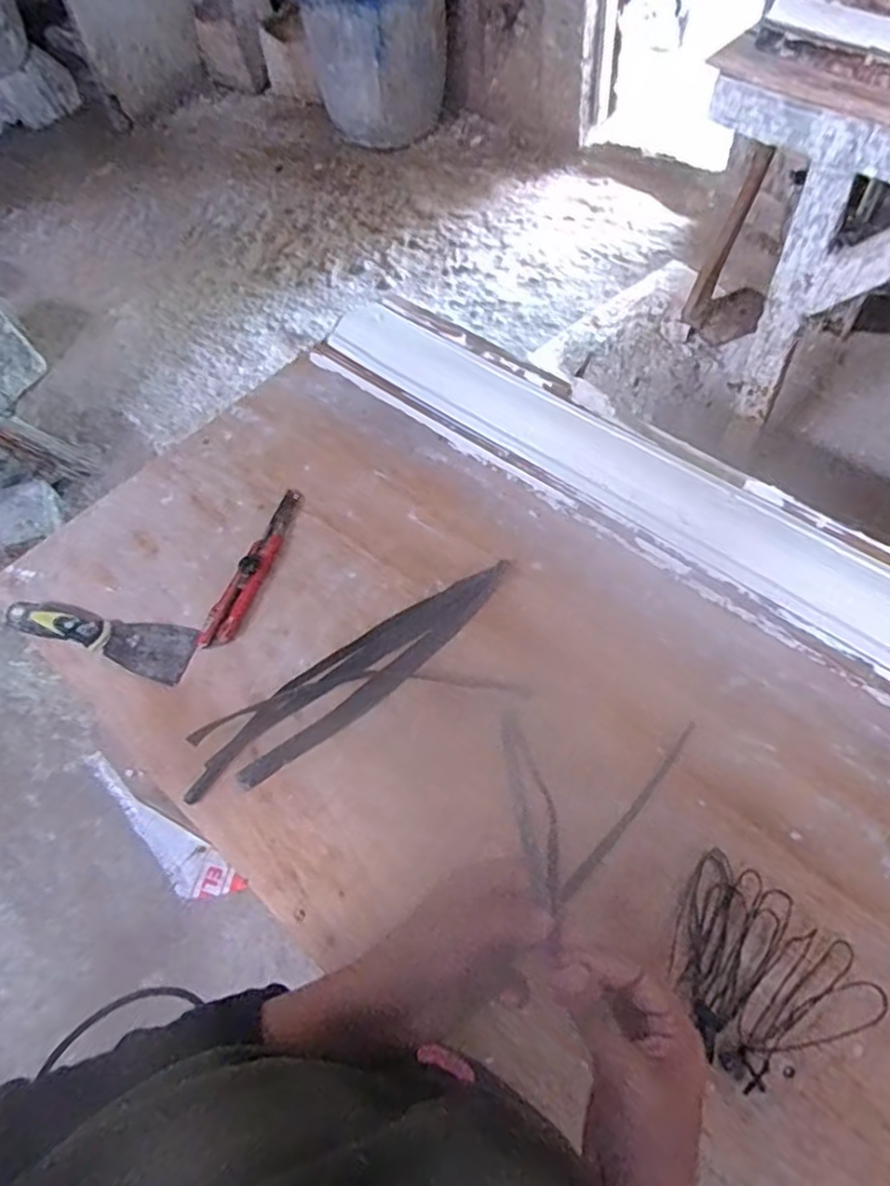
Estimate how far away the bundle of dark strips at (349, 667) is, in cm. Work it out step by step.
Opposite edges: (191, 786), (499, 585)
Actual size across the view ≈ 33.5 cm
Size in the image = sqrt((499 - 191)^2 + (786 - 585)^2) = 368 px
Focal length ≈ 690 px
Distance = focal length * actual size / size in the image = 690 * 33.5 / 368 = 62.8 cm
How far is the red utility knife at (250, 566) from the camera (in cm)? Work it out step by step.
Opposite edges: (295, 491), (209, 648)
Actual size across the view ≈ 18.0 cm
Size in the image = sqrt((295 - 209)^2 + (648 - 491)^2) = 179 px
Distance = focal length * actual size / size in the image = 690 * 18.0 / 179 = 69.4 cm
